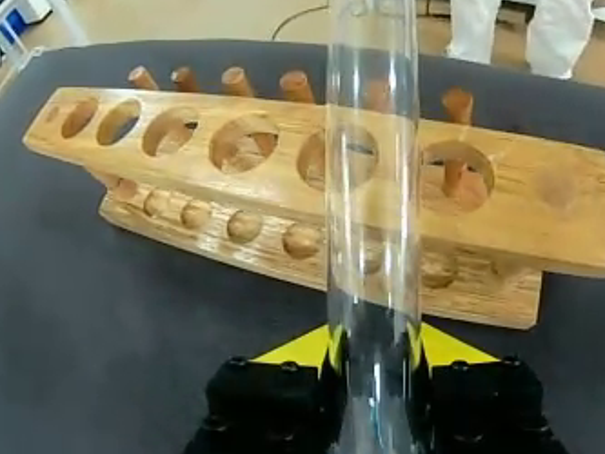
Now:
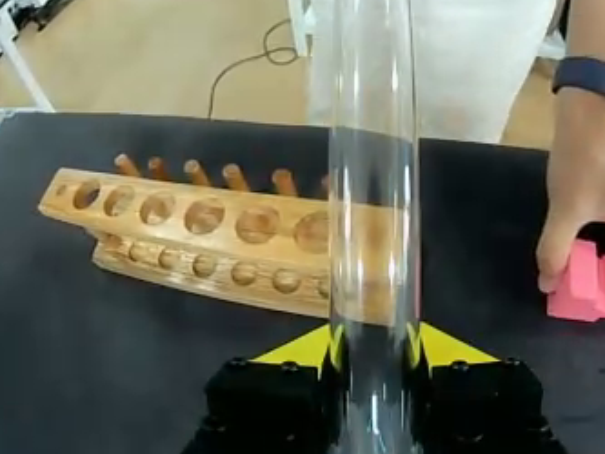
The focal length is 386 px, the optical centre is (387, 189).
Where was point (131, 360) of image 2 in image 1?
[139, 348]
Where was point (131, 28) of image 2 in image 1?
out of view
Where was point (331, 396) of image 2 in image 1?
on the gripper
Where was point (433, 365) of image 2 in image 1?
on the gripper
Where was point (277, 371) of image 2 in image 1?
on the gripper
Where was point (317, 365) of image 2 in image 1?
on the gripper
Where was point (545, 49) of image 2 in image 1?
out of view
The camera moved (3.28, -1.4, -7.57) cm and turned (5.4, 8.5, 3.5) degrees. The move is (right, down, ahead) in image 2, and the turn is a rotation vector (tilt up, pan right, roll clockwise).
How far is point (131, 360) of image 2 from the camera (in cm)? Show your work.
In image 1: (139, 348)
Lens distortion: too large to triangulate
Depth by eye ≈ 20.2 cm
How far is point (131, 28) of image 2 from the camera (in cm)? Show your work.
In image 1: out of view, so can't triangulate
Depth by eye ≈ 185.2 cm
